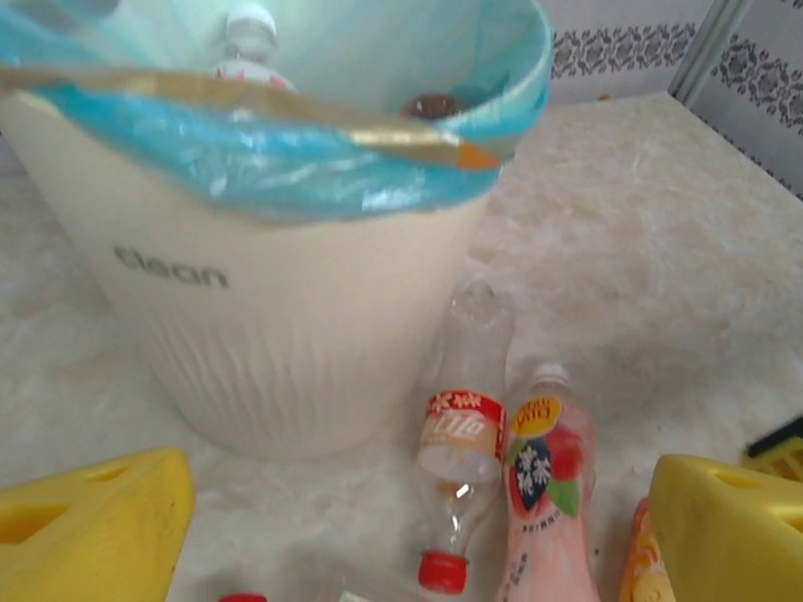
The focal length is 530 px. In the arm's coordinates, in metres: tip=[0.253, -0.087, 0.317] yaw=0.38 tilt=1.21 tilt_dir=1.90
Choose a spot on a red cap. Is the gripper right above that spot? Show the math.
Red cap: pixel (442, 574)
Going straight down, the gripper lands: below the image
Offset right in the image ≈ 0.052 m
Offset up in the image ≈ 0.050 m
Image right, in the arm's axes = (cos(yaw), sin(yaw)) = (cos(0.38), sin(0.38)) = (0.929, 0.371)
Image up, in the arm's axes = (-sin(yaw), cos(yaw)) = (-0.371, 0.929)
Move = offset right · image right + offset up · image up = 0.052 · (0.929, 0.371) + 0.050 · (-0.371, 0.929) = (0.030, 0.066) m
Target = tip + move = (0.253, -0.087) + (0.030, 0.066) = (0.283, -0.021) m
Distance to move = √(0.030² + 0.066²) = 0.072 m
Lined up (within 0.02 m)? 0.072 ≥ 0.02, so no
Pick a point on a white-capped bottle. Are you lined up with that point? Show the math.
White-capped bottle: pixel (249, 28)
Going straight down, the gripper lands: below the image
Offset right in the image ≈ -0.113 m
Offset up in the image ≈ 0.336 m
Image right, in the arm's axes = (cos(yaw), sin(yaw)) = (cos(0.38), sin(0.38)) = (0.929, 0.371)
Image up, in the arm's axes = (-sin(yaw), cos(yaw)) = (-0.371, 0.929)
Move = offset right · image right + offset up · image up = -0.113 · (0.929, 0.371) + 0.336 · (-0.371, 0.929) = (-0.230, 0.270) m
Target = tip + move = (0.253, -0.087) + (-0.230, 0.270) = (0.023, 0.183) m
Distance to move = √((-0.230)² + 0.270²) = 0.355 m
Lined up (within 0.02 m)? 0.355 ≥ 0.02, so no
